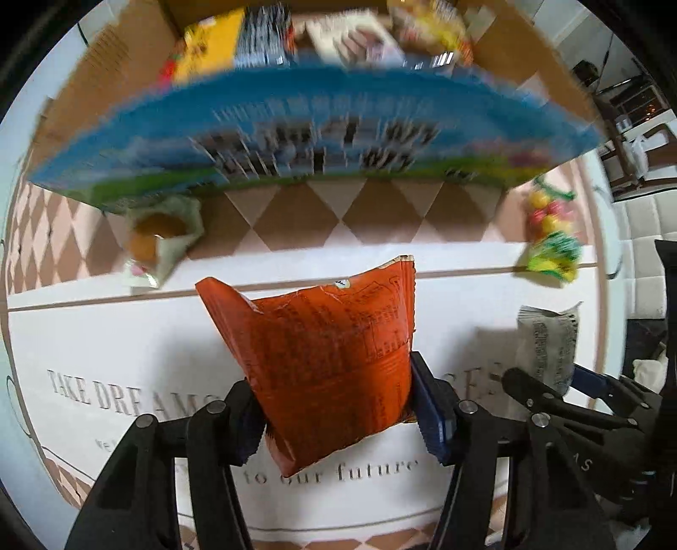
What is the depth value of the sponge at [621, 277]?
no sponge visible
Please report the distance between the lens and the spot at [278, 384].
76 mm
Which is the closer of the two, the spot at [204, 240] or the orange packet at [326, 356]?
the orange packet at [326, 356]
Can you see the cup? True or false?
false
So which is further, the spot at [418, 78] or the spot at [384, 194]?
the spot at [384, 194]
